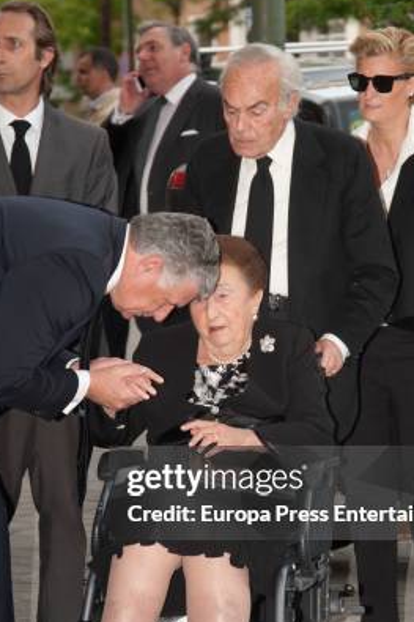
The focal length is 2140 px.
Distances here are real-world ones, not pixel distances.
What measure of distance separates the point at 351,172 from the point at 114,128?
424 cm

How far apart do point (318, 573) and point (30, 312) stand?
1174mm

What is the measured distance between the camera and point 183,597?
19.2 ft

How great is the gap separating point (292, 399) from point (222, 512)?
508 mm

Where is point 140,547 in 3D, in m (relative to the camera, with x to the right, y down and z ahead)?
(-0.18, 0.63, 5.68)

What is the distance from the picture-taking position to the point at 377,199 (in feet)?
22.0

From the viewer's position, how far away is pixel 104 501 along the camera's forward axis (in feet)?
18.8

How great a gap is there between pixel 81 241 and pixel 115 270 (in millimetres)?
116

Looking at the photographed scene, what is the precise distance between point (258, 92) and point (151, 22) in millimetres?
4453

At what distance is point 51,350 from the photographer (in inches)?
208

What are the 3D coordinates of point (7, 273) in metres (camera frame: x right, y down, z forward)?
(-0.50, -0.10, 5.38)

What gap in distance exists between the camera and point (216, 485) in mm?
5692

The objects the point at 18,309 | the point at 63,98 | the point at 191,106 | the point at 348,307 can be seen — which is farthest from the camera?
the point at 63,98

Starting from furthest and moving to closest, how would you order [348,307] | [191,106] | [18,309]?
[191,106] → [348,307] → [18,309]

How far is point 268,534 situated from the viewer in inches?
223

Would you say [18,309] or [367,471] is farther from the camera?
[367,471]

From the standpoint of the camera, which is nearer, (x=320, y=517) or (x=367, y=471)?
(x=320, y=517)

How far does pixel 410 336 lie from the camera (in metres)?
6.91

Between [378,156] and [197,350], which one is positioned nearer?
[197,350]

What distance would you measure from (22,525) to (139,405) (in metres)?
3.54

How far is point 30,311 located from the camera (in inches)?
205

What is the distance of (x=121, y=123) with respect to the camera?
1083 centimetres

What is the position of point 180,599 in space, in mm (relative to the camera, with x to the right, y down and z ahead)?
(-73, 788, 5840)
